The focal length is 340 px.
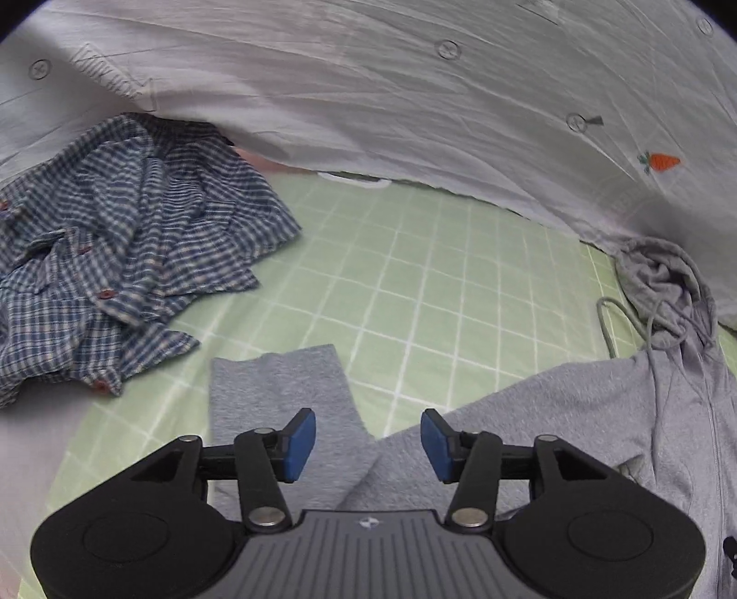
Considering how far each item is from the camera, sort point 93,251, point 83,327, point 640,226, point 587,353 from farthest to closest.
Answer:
point 640,226 → point 587,353 → point 93,251 → point 83,327

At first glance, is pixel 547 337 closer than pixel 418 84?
Yes

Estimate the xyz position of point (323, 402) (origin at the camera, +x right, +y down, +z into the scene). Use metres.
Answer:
(-0.031, 0.046, 0.232)

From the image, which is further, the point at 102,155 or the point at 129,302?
the point at 102,155

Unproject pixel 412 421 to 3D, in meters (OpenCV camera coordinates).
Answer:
(0.031, 0.060, 0.236)

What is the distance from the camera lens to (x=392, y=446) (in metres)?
0.220

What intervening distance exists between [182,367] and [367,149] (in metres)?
0.353

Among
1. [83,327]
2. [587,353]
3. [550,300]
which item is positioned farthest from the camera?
[550,300]

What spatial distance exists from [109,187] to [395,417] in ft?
1.137

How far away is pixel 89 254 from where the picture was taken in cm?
22.9

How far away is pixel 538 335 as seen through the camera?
0.301 meters

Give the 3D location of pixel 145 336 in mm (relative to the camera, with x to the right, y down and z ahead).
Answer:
(-172, 0, 226)

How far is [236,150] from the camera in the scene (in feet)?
1.252

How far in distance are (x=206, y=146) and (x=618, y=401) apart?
55.5 centimetres

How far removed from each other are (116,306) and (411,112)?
1.300ft

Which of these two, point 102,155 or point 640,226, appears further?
point 640,226

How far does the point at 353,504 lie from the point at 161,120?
48.7 centimetres

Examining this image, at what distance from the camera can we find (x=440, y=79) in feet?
1.100

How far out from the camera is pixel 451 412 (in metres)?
0.240

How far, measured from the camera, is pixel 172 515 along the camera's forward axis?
0.054 meters

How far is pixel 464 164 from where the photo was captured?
416mm

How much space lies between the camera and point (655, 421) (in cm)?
24.5

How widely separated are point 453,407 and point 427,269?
14.5cm
